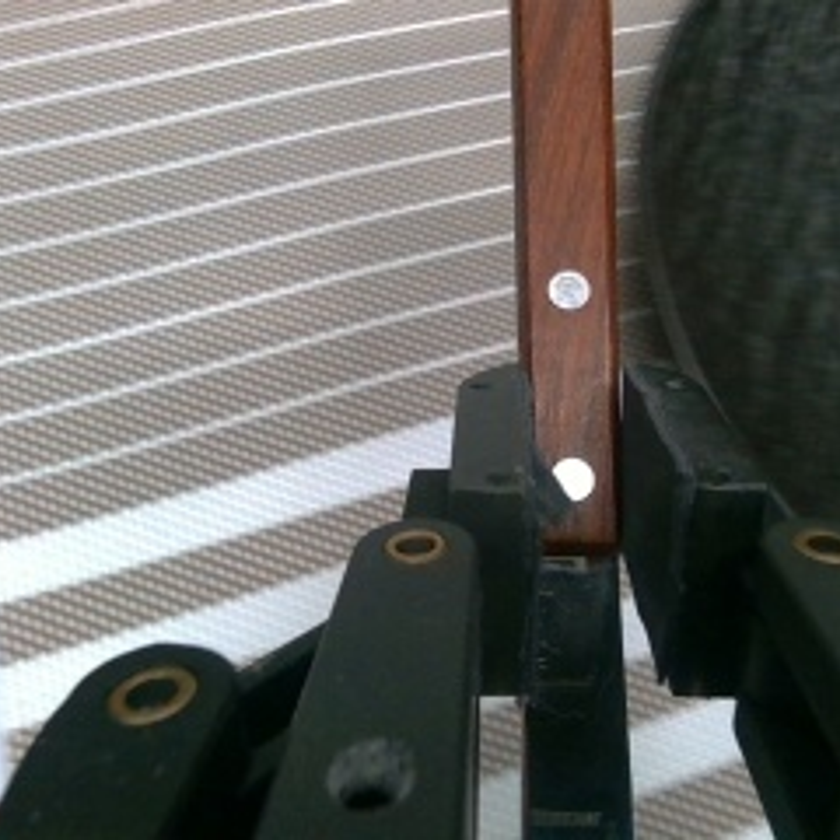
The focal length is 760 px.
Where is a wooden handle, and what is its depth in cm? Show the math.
Location: (561, 271)
Opposite edges: (518, 279), (612, 276)
Size in pixels = √((612 − 518)² + (279 − 276)²) = 94 px
Real size ≈ 1.2 cm
Distance = focal length × real size / size in pixels = 760 × 1.2 / 94 = 9.7 cm
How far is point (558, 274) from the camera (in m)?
0.10
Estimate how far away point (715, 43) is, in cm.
16.8
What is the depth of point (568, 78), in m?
0.10
